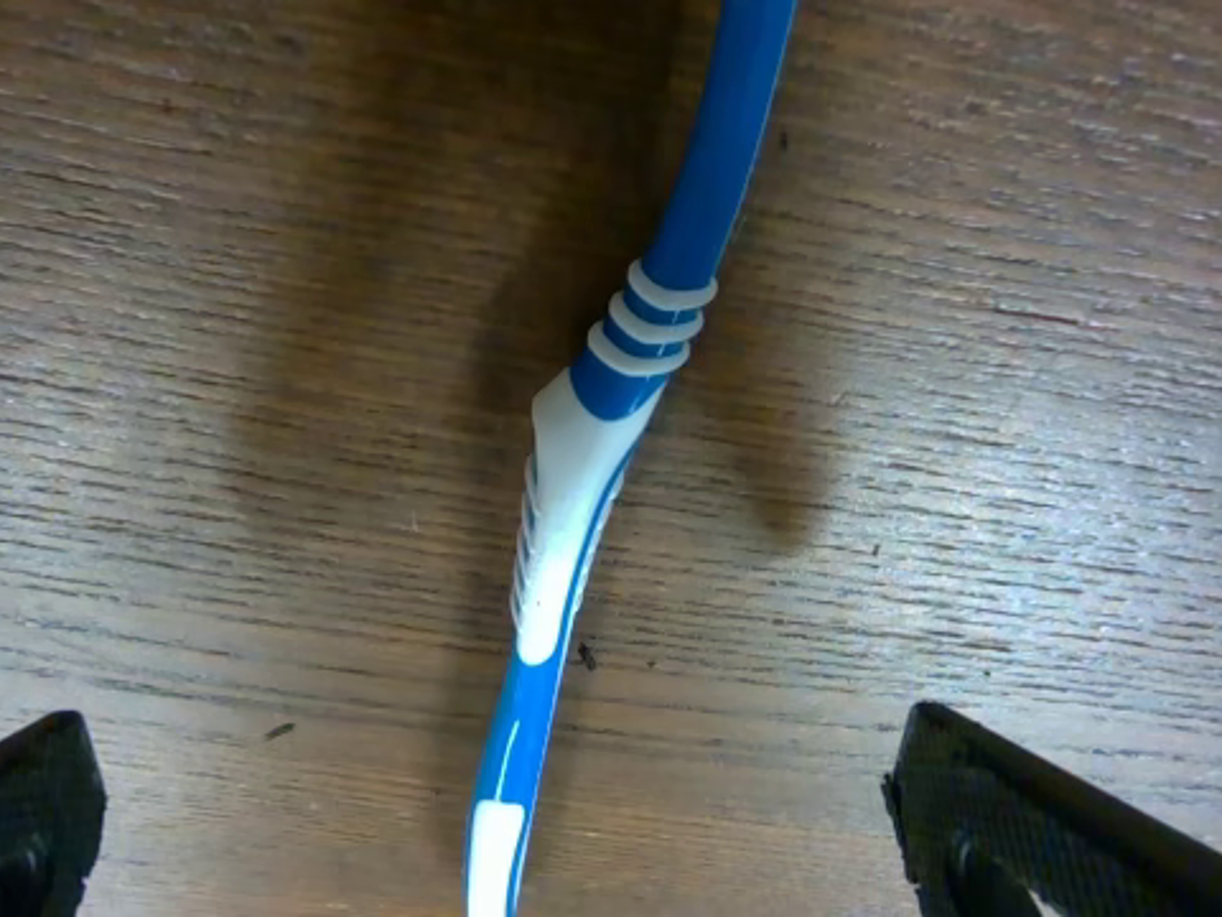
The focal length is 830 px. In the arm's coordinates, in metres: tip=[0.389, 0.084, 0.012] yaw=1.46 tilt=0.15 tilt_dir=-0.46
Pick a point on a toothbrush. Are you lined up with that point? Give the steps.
Toothbrush: at (594, 403)
Going straight down, the gripper lands at: (503, 671)
Gap right in the image ~ 0.008 m
Gap up in the image ~ 0.041 m
Image right, in the arm's axes = (cos(yaw), sin(yaw)) = (cos(1.46), sin(1.46)) = (0.111, 0.994)
Image up, in the arm's axes = (-sin(yaw), cos(yaw)) = (-0.994, 0.111)
Move = gap right * image right + gap up * image up = 0.008 * (0.111, 0.994) + 0.041 * (-0.994, 0.111) = (-0.040, 0.013) m
New position = tip + move = (0.389, 0.084) + (-0.040, 0.013) = (0.349, 0.097) m
Length of the move = sqrt((-0.040)**2 + 0.013**2) = 0.042 m
Lined up (within 0.02 m)? 0.042 >= 0.02, so no
